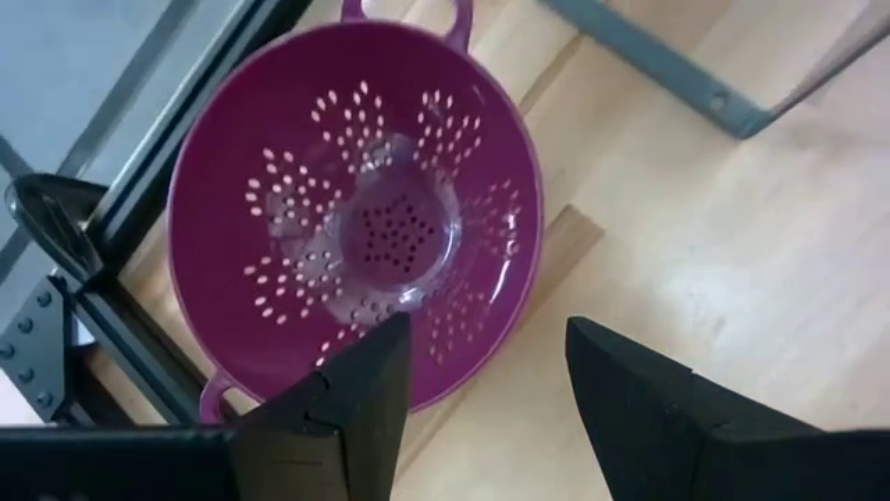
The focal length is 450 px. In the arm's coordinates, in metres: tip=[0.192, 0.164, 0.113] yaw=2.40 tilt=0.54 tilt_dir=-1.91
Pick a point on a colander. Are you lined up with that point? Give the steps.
Colander: at (356, 194)
Going straight down, the gripper lands at: (508, 330)
Offset right in the picture ≈ -0.079 m
Offset up in the picture ≈ 0.066 m
Picture right, in the arm's axes = (cos(yaw), sin(yaw)) = (cos(2.40), sin(2.40)) = (-0.737, 0.675)
Picture up, in the arm's axes = (-sin(yaw), cos(yaw)) = (-0.675, -0.737)
Move = offset right × picture right + offset up × picture up = -0.079 × (-0.737, 0.675) + 0.066 × (-0.675, -0.737) = (0.014, -0.102) m
Target = tip + move = (0.192, 0.164) + (0.014, -0.102) = (0.206, 0.062) m
Distance to move = √(0.014² + (-0.102)²) = 0.103 m
Lined up (within 0.02 m)? 0.103 ≥ 0.02, so no
